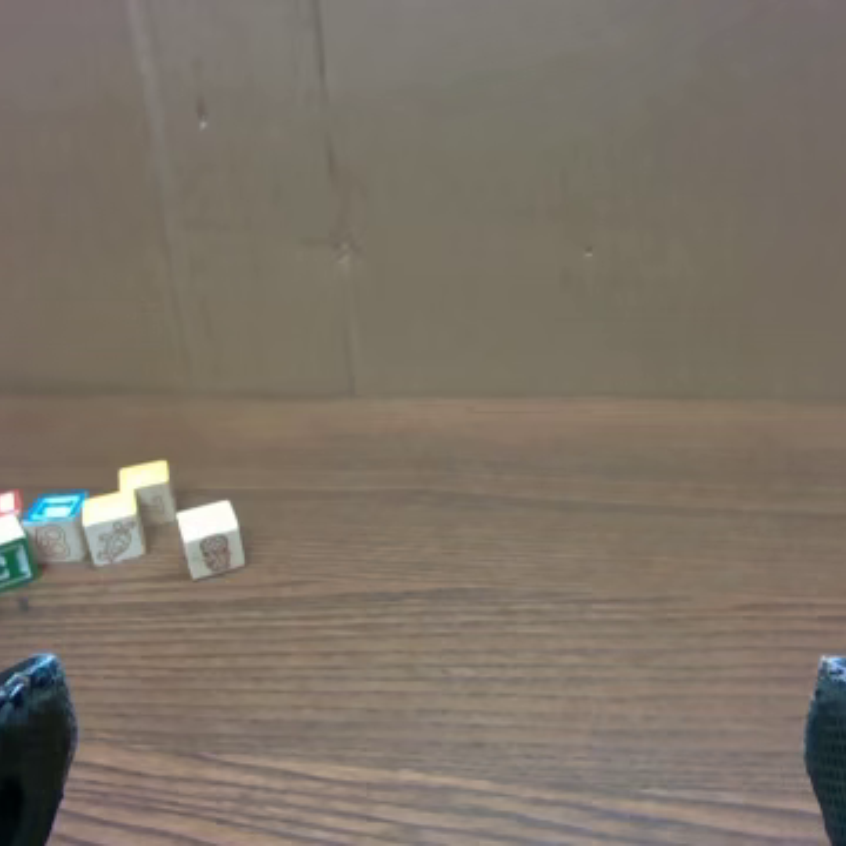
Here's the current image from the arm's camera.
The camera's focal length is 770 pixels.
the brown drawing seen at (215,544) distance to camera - 42.6 centimeters
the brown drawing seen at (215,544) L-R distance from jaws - 12.5 centimeters to the left
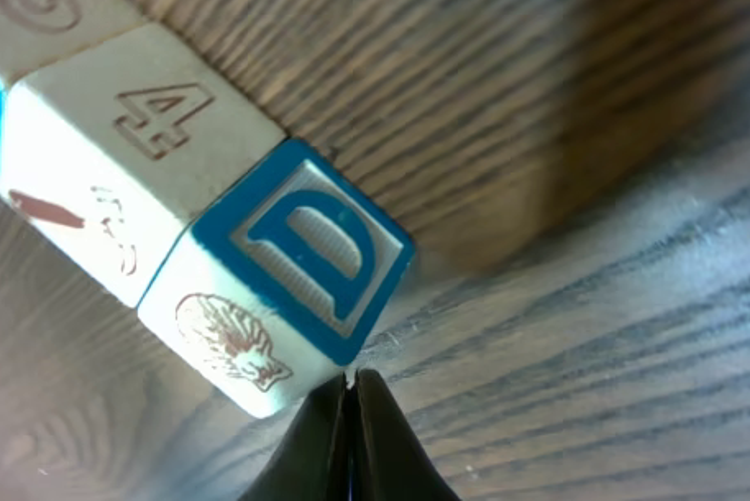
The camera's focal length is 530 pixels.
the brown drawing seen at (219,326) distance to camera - 8.2 centimeters
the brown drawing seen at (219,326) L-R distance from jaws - 2.0 centimeters to the left
